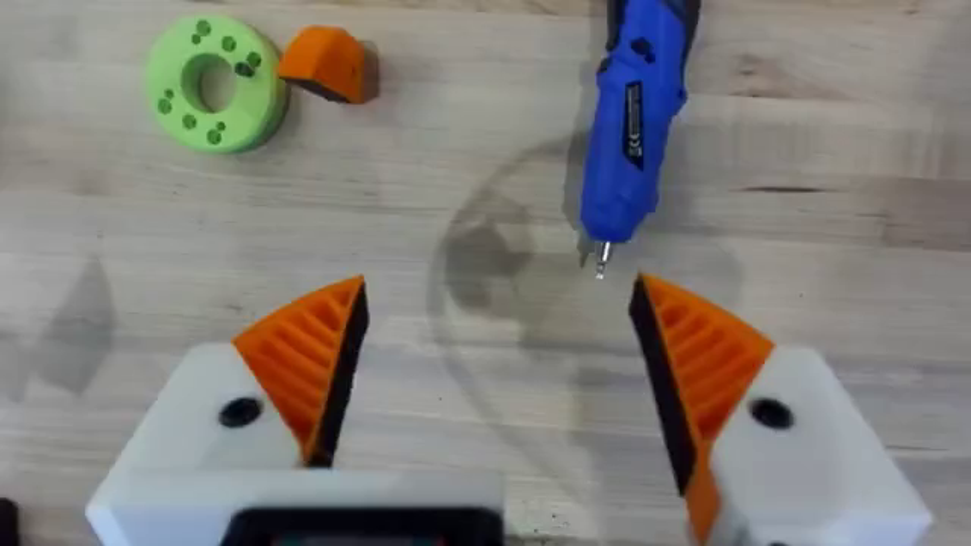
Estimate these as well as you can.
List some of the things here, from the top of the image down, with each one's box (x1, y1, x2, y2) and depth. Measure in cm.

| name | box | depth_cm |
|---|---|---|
| blue electric screwdriver | [581, 0, 701, 279] | 32.4 |
| green plastic ring | [146, 15, 287, 153] | 36.1 |
| orange plastic part | [278, 26, 369, 103] | 30.8 |

